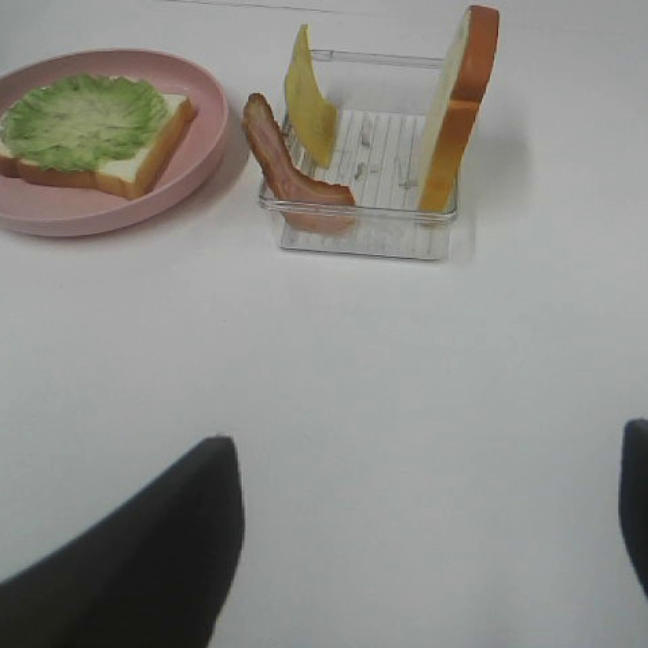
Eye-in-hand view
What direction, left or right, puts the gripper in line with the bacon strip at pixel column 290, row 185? Left
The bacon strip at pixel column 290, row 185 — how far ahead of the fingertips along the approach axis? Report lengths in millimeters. 359 millimeters
